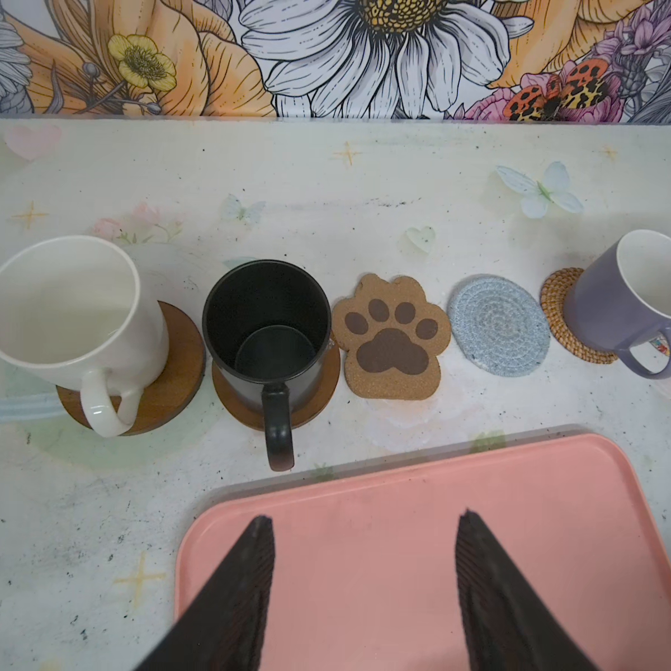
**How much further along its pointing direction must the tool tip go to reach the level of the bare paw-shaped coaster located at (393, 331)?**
257mm

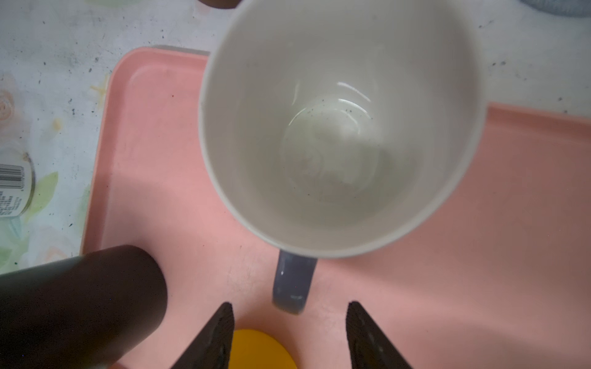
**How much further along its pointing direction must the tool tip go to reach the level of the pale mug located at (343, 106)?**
83mm

